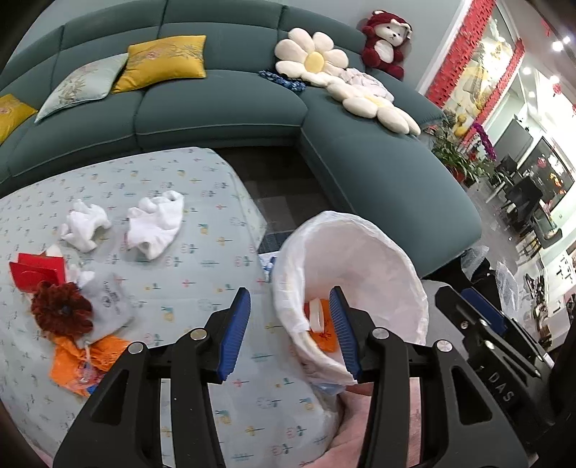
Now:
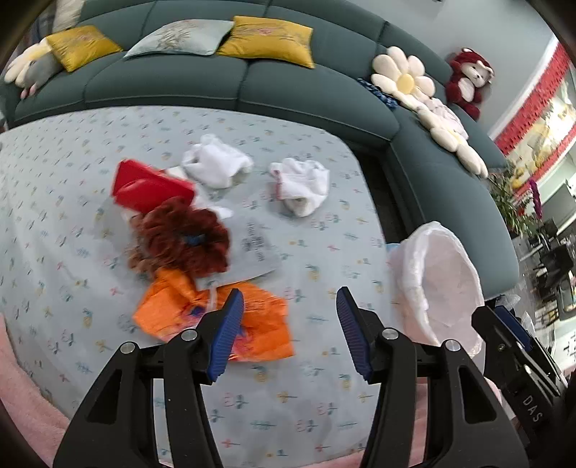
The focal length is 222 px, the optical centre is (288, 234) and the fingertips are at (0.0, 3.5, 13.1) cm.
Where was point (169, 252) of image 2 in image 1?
[49, 325]
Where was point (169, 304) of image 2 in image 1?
[69, 362]
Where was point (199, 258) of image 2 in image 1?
[66, 326]
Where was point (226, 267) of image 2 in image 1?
[91, 327]
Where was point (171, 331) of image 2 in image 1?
[73, 383]
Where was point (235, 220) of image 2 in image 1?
[96, 281]
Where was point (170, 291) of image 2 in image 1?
[66, 352]
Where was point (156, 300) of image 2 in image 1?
[61, 360]
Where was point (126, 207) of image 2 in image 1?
[27, 292]
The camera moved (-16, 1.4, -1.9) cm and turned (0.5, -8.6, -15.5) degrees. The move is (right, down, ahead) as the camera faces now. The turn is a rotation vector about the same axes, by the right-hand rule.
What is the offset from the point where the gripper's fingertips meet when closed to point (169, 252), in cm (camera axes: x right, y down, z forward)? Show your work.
Same point in image 1: (49, 325)
Lens distortion: too large to triangulate
Depth ≈ 17.1 cm
Right of the camera ≈ -10.2 cm
Down from the camera ≈ 1.6 cm
Offset = (right, down, depth) - fingertips = (-10.2, 1.6, 17.1) - (0.0, 3.5, 13.1) = (-10.2, -1.9, 4.0) cm
Would closing now pinch that exact spot? no
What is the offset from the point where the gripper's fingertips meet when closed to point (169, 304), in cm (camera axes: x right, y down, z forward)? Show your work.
Same point in image 1: (69, 362)
Lens distortion: too large to triangulate
Depth ≈ 18.4 cm
Right of the camera ≈ -11.5 cm
Down from the camera ≈ 6.8 cm
Offset = (right, down, depth) - fingertips = (-11.5, 6.8, 18.4) - (0.0, 3.5, 13.1) = (-11.5, 3.3, 5.3) cm
Would closing now pinch that exact spot? no
